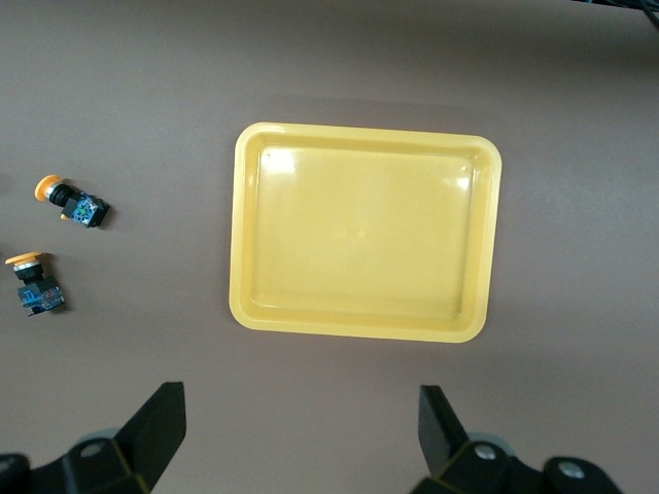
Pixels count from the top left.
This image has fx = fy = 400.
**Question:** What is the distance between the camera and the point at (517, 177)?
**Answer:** Approximately 52.2 cm.

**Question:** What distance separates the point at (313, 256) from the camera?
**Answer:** Around 53.8 cm.

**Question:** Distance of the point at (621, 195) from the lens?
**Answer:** Depth: 52.1 cm.

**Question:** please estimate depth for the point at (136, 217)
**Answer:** Approximately 53.7 cm.

